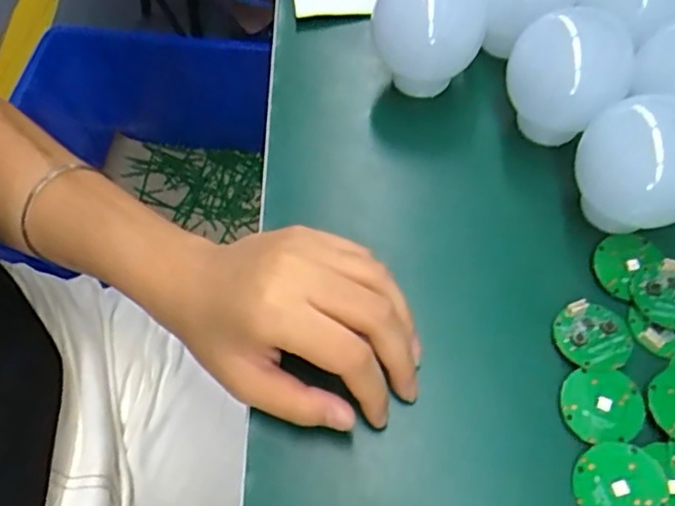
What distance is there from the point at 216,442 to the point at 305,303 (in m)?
0.231

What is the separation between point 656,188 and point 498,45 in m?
0.132

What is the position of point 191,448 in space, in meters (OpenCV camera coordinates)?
(-0.105, 0.140, 0.428)

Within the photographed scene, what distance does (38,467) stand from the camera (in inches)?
13.36

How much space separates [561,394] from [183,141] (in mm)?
1006

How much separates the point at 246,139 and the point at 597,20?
0.846 m

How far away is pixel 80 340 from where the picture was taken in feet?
1.409

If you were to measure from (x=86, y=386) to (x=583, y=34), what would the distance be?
381mm

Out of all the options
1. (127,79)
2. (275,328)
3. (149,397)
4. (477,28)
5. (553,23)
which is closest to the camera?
(275,328)

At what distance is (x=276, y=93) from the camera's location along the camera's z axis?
1.166 ft

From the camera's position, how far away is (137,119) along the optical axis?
112.4cm

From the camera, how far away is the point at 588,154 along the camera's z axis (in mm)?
279

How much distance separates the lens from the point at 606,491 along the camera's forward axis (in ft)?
0.798

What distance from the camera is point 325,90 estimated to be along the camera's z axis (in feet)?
1.152

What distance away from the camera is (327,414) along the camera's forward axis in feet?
0.795

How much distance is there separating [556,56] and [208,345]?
213mm

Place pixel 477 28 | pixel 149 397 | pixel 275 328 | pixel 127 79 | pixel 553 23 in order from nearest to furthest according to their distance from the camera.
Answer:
pixel 275 328 → pixel 553 23 → pixel 477 28 → pixel 149 397 → pixel 127 79

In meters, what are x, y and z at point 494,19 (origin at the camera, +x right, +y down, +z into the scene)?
(0.085, -0.127, 0.318)

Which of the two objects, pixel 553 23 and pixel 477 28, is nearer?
pixel 553 23

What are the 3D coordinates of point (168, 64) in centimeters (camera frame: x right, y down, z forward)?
(-28.8, -32.3, 102.1)

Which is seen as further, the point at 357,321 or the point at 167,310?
the point at 167,310

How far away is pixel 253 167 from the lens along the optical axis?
113.6cm

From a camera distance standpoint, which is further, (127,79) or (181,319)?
(127,79)
